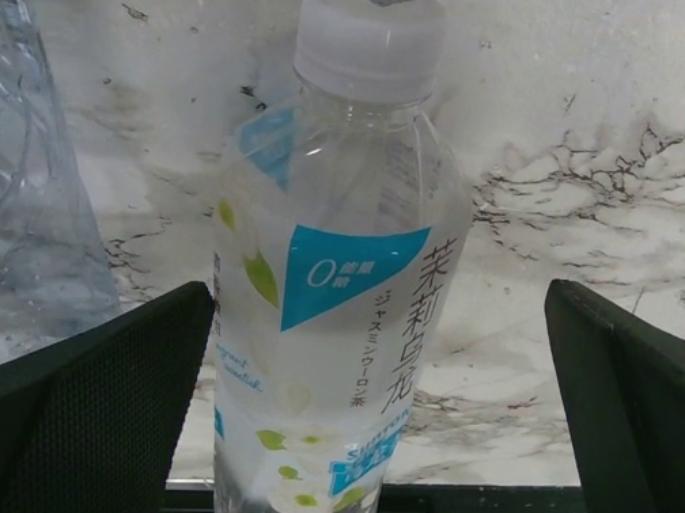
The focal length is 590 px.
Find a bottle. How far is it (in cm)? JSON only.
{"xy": [343, 217], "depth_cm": 12.2}
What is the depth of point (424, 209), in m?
0.13
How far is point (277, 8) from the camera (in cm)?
14.9
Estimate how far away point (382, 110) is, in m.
0.12
